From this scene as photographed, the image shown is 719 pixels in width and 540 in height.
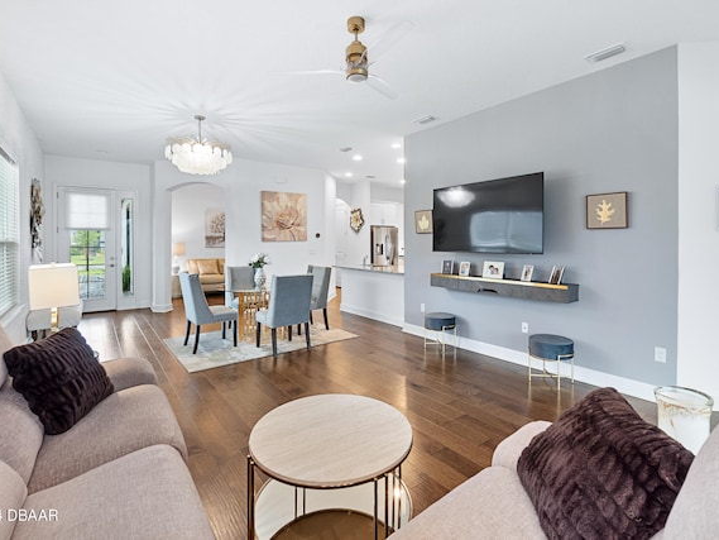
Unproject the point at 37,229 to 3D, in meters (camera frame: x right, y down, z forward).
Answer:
(-4.60, -0.58, 5.34)

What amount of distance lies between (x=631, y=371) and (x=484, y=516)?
2.87m

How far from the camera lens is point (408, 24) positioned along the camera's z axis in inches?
103

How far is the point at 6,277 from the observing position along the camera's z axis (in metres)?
3.68

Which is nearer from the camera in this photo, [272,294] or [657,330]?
[657,330]

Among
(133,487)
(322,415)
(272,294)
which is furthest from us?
(272,294)

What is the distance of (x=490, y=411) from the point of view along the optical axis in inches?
114

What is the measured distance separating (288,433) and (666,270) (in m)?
3.17

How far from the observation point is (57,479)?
1381mm

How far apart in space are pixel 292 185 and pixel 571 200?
5367mm

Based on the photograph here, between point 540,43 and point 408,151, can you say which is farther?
point 408,151

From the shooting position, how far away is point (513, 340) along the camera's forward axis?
4095 mm

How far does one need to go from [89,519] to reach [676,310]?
12.5 feet

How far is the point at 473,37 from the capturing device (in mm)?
2784

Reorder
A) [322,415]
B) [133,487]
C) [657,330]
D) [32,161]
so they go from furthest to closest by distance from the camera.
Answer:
[32,161] → [657,330] → [322,415] → [133,487]

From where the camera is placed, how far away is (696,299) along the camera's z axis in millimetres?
2898

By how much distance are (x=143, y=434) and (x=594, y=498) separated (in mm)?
1697

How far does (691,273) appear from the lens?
114 inches

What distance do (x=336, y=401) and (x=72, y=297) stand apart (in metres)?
2.13

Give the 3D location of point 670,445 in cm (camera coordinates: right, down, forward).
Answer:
(80, 45, 96)

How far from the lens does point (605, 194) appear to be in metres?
3.31

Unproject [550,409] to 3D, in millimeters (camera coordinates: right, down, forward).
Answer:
(1512, 1102, 2956)
